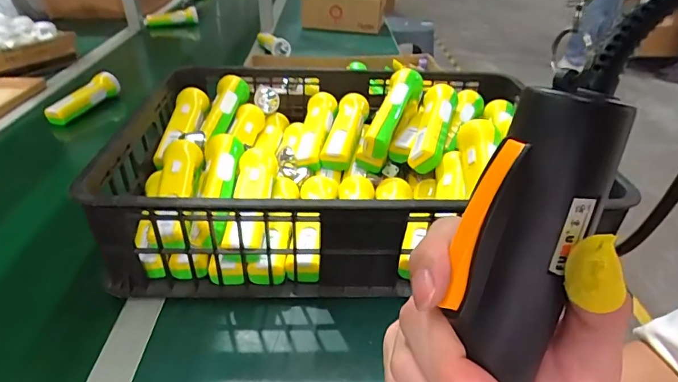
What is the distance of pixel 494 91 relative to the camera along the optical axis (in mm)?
730

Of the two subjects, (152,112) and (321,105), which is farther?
(321,105)

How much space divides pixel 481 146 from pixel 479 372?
39.9cm

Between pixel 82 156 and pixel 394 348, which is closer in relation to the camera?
pixel 394 348

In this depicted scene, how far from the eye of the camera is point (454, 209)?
433mm

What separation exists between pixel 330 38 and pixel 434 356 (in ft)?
4.531

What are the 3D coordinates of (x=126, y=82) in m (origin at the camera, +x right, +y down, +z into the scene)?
(-0.734, -0.376, 1.512)

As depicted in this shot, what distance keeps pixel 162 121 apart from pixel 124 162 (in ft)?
0.528

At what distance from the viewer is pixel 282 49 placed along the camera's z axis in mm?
1273

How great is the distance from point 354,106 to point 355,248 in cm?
32.8

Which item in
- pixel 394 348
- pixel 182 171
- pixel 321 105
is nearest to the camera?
pixel 394 348

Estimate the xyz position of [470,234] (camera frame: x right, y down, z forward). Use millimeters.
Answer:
(49, 16, 164)

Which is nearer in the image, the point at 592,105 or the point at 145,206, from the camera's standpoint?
the point at 592,105

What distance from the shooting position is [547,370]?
6.94 inches

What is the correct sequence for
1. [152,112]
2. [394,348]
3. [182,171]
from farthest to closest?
1. [152,112]
2. [182,171]
3. [394,348]

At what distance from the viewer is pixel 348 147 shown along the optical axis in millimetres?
682

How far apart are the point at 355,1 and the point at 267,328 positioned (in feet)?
4.692

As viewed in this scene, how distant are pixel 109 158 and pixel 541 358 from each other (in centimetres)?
49.3

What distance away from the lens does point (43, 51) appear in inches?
45.60

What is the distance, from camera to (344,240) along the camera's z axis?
45.7 cm

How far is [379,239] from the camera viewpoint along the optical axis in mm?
459

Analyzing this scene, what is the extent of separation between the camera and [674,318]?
14.01 inches

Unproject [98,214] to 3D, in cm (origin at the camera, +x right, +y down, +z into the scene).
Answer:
(-24.0, 2.4, 43.6)
